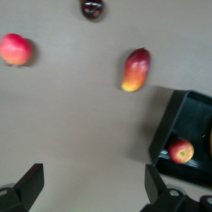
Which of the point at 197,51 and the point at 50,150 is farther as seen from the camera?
the point at 50,150

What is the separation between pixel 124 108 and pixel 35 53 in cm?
30.9

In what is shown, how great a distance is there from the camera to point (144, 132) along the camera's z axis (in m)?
0.552

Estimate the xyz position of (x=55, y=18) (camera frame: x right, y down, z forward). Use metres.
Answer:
(-0.142, -0.245, 0.480)

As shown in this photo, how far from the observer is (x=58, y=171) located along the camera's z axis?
586 millimetres

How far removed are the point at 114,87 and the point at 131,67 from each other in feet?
0.290

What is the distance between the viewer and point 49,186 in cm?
60.0

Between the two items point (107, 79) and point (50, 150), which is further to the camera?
point (50, 150)

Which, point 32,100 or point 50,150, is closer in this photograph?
point 32,100

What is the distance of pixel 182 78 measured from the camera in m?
0.515

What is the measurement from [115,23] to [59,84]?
0.238 metres

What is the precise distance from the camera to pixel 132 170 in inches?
22.86

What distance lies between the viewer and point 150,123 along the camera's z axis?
1.790 ft

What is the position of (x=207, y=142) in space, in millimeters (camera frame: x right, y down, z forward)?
(329, 117, 555)

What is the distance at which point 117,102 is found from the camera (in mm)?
531

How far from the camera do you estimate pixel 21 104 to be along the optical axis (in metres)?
0.536

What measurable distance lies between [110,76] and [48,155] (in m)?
0.329
